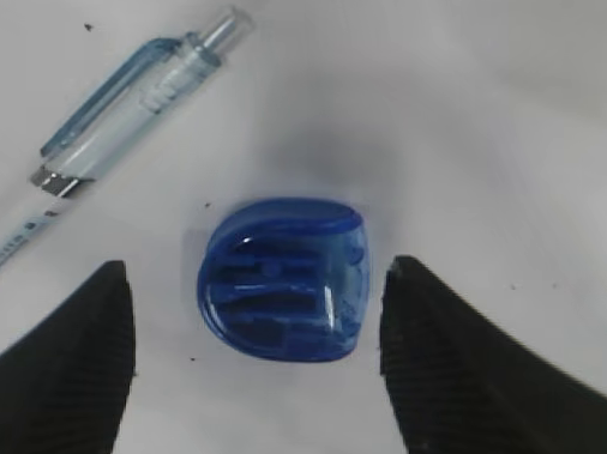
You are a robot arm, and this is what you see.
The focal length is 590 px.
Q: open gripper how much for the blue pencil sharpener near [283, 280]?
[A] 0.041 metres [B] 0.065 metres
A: [A]
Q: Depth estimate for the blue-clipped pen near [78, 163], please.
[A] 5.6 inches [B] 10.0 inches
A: [A]
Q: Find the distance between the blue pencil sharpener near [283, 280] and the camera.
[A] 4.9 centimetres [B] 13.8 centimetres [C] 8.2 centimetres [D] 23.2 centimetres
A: [B]
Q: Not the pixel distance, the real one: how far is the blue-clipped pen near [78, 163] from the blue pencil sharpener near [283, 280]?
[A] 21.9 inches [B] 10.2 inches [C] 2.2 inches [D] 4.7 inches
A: [C]
